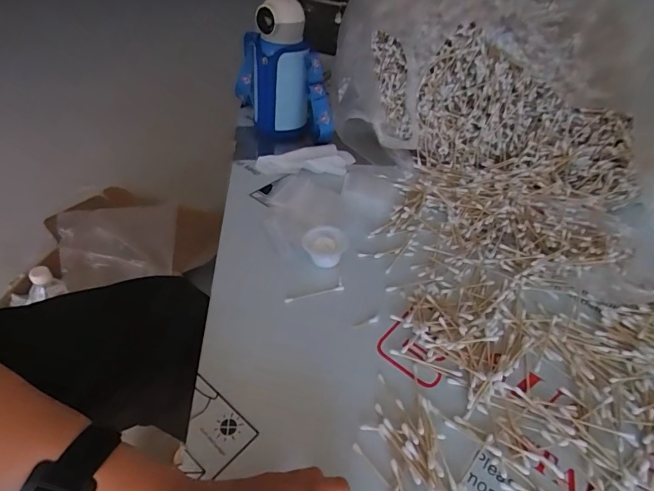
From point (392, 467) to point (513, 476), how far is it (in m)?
0.101

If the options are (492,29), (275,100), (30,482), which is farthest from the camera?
(275,100)

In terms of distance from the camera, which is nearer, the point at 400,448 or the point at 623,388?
the point at 400,448

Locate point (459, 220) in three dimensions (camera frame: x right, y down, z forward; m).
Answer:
(0.184, -0.034, 0.580)

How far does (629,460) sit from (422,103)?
0.499m

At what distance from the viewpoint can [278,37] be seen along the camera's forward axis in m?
0.658

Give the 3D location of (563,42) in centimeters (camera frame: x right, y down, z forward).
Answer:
(34.4, -29.5, 61.1)

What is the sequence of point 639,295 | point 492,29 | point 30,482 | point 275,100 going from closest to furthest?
point 30,482
point 639,295
point 492,29
point 275,100

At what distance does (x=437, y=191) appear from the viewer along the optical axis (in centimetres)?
60.3

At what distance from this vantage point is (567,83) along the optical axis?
61.8cm

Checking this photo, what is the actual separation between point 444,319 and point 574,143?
41.6cm

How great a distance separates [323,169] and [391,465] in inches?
16.86

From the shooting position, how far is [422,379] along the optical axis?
408mm

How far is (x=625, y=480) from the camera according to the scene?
1.113 ft

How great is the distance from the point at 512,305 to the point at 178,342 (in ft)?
1.212

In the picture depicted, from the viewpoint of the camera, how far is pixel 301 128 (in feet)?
2.402

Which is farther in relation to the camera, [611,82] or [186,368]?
[611,82]

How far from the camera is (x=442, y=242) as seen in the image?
1.829ft

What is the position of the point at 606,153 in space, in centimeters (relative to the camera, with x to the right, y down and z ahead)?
(41.4, -13.6, 62.1)

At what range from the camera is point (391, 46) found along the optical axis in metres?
0.655

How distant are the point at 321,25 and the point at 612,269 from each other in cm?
84.7

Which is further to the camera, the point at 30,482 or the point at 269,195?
the point at 269,195

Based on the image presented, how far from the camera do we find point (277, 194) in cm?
59.4
